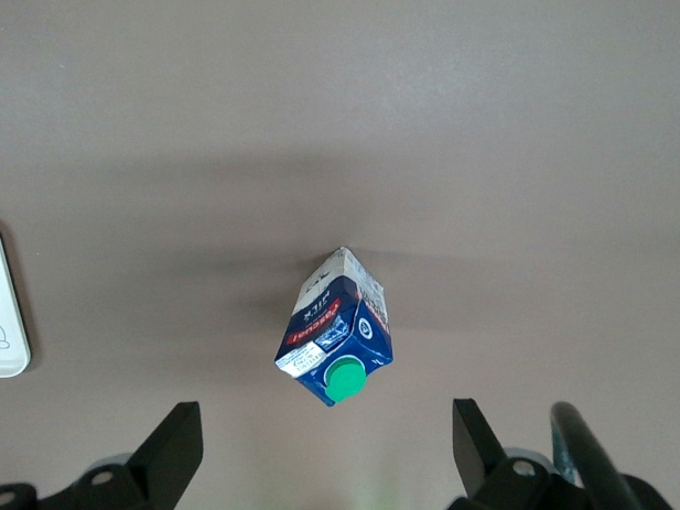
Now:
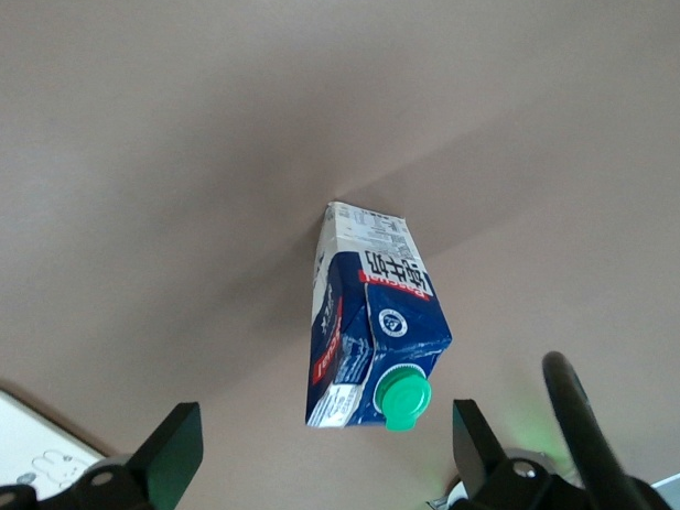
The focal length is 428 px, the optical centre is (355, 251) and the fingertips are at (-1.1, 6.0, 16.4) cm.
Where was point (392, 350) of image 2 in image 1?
[359, 342]
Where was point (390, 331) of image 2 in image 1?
[362, 331]
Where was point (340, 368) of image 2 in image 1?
[323, 333]
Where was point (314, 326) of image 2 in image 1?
[295, 315]
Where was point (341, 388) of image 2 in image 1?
[314, 348]
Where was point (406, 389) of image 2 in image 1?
[352, 372]
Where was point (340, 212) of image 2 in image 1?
[348, 255]
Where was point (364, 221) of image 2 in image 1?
[360, 271]
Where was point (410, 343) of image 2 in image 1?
[369, 346]
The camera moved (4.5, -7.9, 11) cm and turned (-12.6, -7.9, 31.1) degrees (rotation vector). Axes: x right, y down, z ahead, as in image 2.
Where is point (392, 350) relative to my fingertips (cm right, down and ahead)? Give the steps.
Match in image 1: (359, 342)
Lens distortion: small
Without the rotation = (359, 342) rotated by (12.6, 7.9, -31.1) degrees = (437, 221)
Disparity in y = 221 − 350 = -129 px
Pixels from centre = 221 − 251 = -30 px
Depth = (focal length × move down − pixels from centre × move ahead) ÷ disparity = (428 × (-7.9) − (-30) × 11) ÷ (-129) = (-3381.2 − (-330)) ÷ (-129) = -3051.2 ÷ (-129) = 23.7 cm
Right of the camera = (x − centre x) × depth ÷ focal length = (392 − 355) × 23.7 ÷ 428 = 2.0 cm
Down from the camera = (y − centre y) × depth ÷ focal length = (350 − 251) × 23.7 ÷ 428 = 5.5 cm
From the fingertips = (right, down, depth) − fingertips = (2.0, 5.5, 23.7) − (-1.1, 6.0, 16.4) = (3.1, -0.5, 7.3) cm
Is that point where the fingertips would close? no
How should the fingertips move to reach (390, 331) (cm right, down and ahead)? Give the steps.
Match in image 1: (362, 331)
Lens distortion: small
Without the rotation = (362, 331) rotated by (12.6, 7.9, -31.1) degrees = (434, 210)
Disparity in y = 210 − 331 = -121 px
Pixels from centre = 210 − 251 = -41 px
Depth = (focal length × move down − pixels from centre × move ahead) ÷ disparity = (428 × (-7.9) − (-41) × 11) ÷ (-121) = (-3381.2 − (-451)) ÷ (-121) = -2930.2 ÷ (-121) = 24.2 cm
Right of the camera = (x − centre x) × depth ÷ focal length = (390 − 355) × 24.2 ÷ 428 = 2.0 cm
Down from the camera = (y − centre y) × depth ÷ focal length = (331 − 251) × 24.2 ÷ 428 = 4.5 cm
From the fingertips = (right, down, depth) − fingertips = (2.0, 4.5, 24.2) − (-1.1, 6.0, 16.4) = (3.1, -1.5, 7.8) cm
Is that point where the fingertips would close? no
